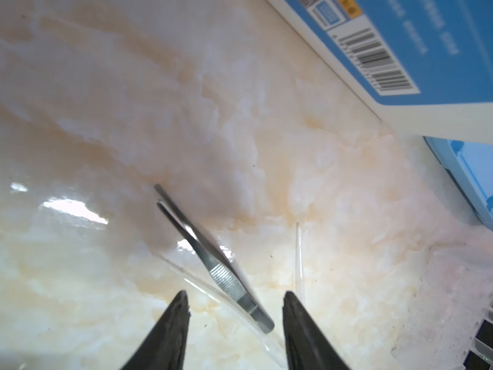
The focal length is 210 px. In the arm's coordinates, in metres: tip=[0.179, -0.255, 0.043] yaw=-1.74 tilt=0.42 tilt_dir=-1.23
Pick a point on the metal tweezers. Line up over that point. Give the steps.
Metal tweezers: pixel (224, 275)
Where the gripper would land: (209, 256)
Offset right in the picture ≈ 0.009 m
Offset up in the picture ≈ -0.016 m
Picture right, in the arm's axes = (cos(yaw), sin(yaw)) = (cos(-1.74), sin(-1.74)) = (-0.168, -0.986)
Picture up, in the arm's axes = (-sin(yaw), cos(yaw)) = (0.986, -0.168)
Move = offset right × picture right + offset up × picture up = 0.009 × (-0.168, -0.986) + (-0.016) × (0.986, -0.168) = (-0.017, -0.006) m
New position = tip + move = (0.179, -0.255) + (-0.017, -0.006) = (0.162, -0.261) m
Length of the move = √((-0.017)² + (-0.006)²) = 0.018 m
Lined up to begin with (within 0.02 m)? 0.018 < 0.02, so yes
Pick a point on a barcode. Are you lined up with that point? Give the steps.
Barcode: pixel (375, 61)
Where the gripper would land: (209, 256)
Offset right in the picture ≈ 0.068 m
Offset up in the picture ≈ 0.099 m
Picture right, in the arm's axes = (cos(yaw), sin(yaw)) = (cos(-1.74), sin(-1.74)) = (-0.168, -0.986)
Picture up, in the arm's axes = (-sin(yaw), cos(yaw)) = (0.986, -0.168)
Move = offset right × picture right + offset up × picture up = 0.068 × (-0.168, -0.986) + 0.099 × (0.986, -0.168) = (0.086, -0.084) m
New position = tip + move = (0.179, -0.255) + (0.086, -0.084) = (0.265, -0.339) m
Length of the move = √(0.086² + (-0.084)²) = 0.120 m
Lined up (within 0.02 m)? 0.120 ≥ 0.02, so no
